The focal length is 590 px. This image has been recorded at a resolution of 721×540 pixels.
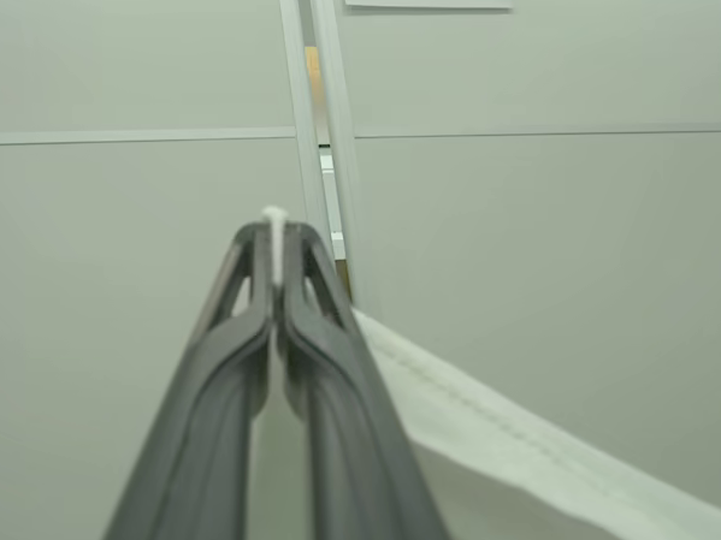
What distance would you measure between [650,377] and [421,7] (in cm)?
69.2

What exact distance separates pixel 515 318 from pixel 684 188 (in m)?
0.40

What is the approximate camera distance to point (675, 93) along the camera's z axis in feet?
3.69

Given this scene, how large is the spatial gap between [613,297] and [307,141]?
1.664ft

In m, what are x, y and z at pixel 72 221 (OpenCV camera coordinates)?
(-0.393, -0.064, 0.753)

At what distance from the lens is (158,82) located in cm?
85.5

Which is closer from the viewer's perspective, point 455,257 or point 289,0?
point 455,257

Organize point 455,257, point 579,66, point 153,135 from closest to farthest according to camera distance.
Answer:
point 153,135 < point 455,257 < point 579,66

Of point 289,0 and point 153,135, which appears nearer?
point 153,135

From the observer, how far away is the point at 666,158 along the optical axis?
1062 mm

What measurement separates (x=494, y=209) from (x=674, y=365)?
0.33m

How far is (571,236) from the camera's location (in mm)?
961

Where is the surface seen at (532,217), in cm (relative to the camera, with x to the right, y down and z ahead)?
(25.9, -8.4, 95.4)

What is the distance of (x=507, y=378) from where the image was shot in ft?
2.81

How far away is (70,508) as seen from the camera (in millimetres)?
647

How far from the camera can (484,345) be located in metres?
0.86

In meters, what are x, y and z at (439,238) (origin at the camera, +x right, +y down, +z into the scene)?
(0.114, -0.048, 0.897)

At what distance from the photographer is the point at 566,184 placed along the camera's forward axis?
99.0 centimetres

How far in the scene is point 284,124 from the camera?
89.5cm

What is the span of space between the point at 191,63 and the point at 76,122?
0.677 feet

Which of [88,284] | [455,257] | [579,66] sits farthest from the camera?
[579,66]

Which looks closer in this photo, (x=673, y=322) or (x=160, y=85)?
(x=160, y=85)

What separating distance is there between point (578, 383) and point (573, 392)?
0.02 m
